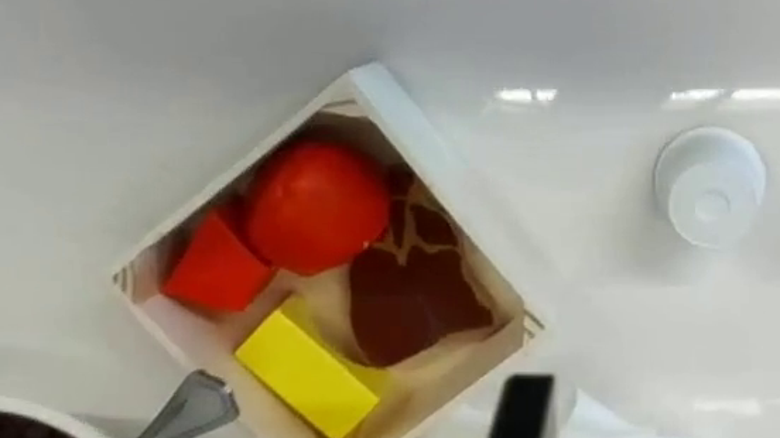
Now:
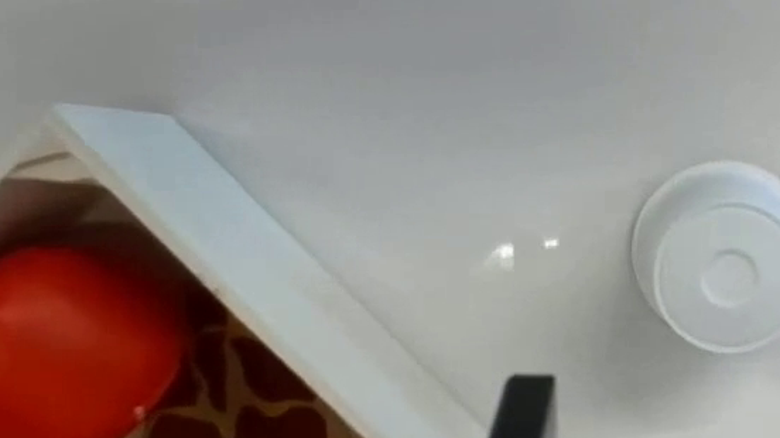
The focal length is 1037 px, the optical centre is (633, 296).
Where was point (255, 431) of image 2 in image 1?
[417, 261]
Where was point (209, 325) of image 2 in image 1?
[398, 195]
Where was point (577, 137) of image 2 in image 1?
[629, 101]
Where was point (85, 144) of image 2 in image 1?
[364, 96]
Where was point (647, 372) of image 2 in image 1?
[656, 248]
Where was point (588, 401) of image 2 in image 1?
[616, 262]
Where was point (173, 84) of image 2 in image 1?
[383, 42]
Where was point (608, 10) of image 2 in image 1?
[657, 25]
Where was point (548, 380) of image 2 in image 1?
on the gripper
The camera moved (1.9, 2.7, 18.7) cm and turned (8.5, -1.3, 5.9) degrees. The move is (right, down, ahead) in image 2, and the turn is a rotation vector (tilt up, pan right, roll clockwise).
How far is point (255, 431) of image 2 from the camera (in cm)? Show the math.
Same point in image 1: (417, 261)
Lens distortion: small
With the camera's turn undone = (417, 261) rotated by (-8.5, 1.3, -5.9) degrees = (445, 436)
Parallax in x = 445 - 255 = 190 px
Pixels from centre = 445 - 633 = -188 px
Depth = (focal length * move right - pixels from centre * move ahead) / parallax = (1037 * 1.9 - (-188) * 18.7) / 190 = (1970.3 - (-3515.6)) / 190 = 5485.9 / 190 = 28.9 cm
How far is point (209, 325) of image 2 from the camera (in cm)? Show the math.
Same point in image 1: (398, 195)
Lens distortion: small
With the camera's turn undone = (398, 195) rotated by (-8.5, 1.3, -5.9) degrees = (422, 372)
Parallax in x = 422 - 209 = 213 px
Pixels from centre = 422 - 633 = -211 px
Depth = (focal length * move right - pixels from centre * move ahead) / parallax = (1037 * 1.9 - (-211) * 18.7) / 213 = (1970.3 - (-3945.7)) / 213 = 5916 / 213 = 27.8 cm
